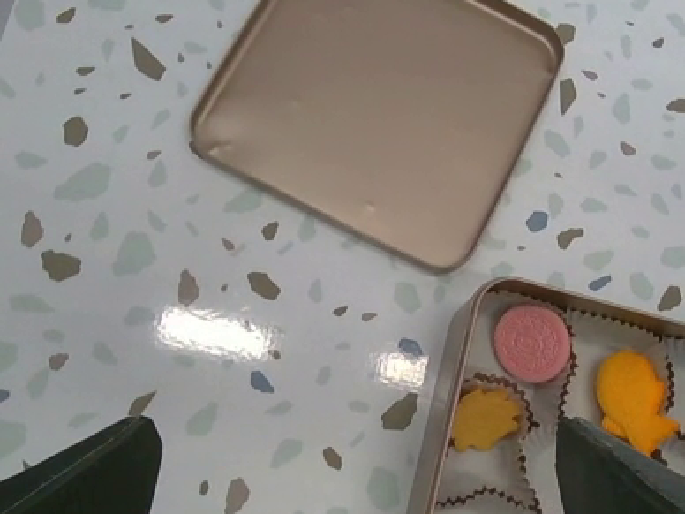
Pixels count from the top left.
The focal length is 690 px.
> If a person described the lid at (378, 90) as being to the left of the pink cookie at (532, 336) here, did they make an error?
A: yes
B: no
B
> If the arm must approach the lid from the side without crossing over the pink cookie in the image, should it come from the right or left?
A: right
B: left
B
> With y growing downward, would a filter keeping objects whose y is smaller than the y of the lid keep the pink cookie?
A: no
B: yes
A
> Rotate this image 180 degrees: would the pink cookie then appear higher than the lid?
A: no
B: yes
B
